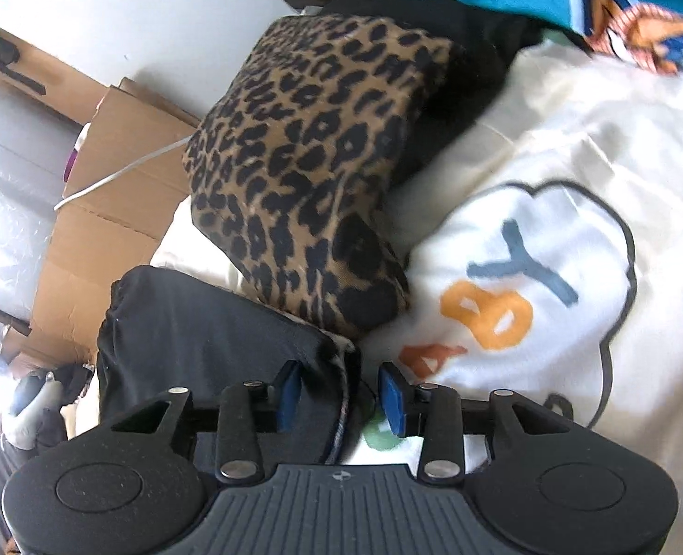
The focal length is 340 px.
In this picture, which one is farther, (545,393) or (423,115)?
(423,115)

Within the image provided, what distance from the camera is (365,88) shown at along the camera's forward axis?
17.5 centimetres

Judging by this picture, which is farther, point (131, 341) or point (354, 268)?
point (131, 341)

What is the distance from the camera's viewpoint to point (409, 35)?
0.167m

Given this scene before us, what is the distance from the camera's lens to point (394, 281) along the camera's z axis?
0.501 feet

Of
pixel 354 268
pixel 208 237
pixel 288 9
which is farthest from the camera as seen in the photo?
pixel 288 9

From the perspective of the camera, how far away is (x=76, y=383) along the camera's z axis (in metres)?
0.705

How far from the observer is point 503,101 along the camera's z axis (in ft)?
0.541

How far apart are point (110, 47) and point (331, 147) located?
16.05 inches

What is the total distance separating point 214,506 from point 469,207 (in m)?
0.156

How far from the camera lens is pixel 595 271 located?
0.377 feet

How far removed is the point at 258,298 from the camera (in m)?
0.229

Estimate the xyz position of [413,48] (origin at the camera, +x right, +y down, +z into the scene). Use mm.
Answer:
(41, -132, 163)

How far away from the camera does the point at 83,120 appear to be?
60.9cm

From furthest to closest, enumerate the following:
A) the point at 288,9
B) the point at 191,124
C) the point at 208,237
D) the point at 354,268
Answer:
the point at 191,124, the point at 288,9, the point at 208,237, the point at 354,268

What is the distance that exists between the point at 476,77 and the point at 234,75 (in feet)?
1.186

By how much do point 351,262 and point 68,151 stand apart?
86.3cm

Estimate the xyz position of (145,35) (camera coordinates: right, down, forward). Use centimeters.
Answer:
(-25.9, -32.2, 31.6)

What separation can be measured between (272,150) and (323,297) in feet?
0.328

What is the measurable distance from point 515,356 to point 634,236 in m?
0.075

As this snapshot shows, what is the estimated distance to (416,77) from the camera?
0.150 metres

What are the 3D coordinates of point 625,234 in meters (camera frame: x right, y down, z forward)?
(0.120, -0.019, 0.108)

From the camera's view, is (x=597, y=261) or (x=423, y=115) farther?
(x=423, y=115)
